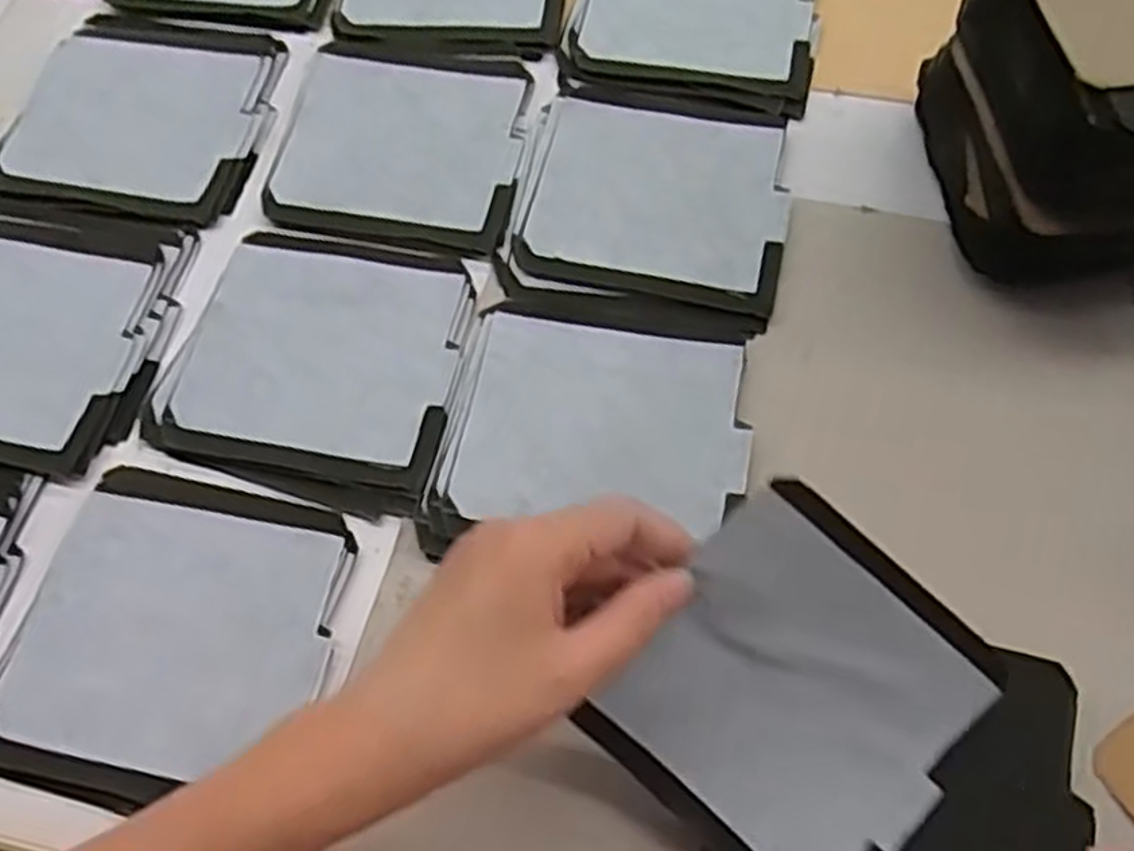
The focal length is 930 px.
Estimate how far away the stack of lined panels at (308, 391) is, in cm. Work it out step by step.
Edges: (177, 351), (444, 436)
True span ~ 14.1 cm
Span in the image = sqrt((444 - 177)**2 + (436 - 351)**2) = 280 px
Depth = focal length * true span / span in the image = 930 * 14.1 / 280 = 46.8 cm
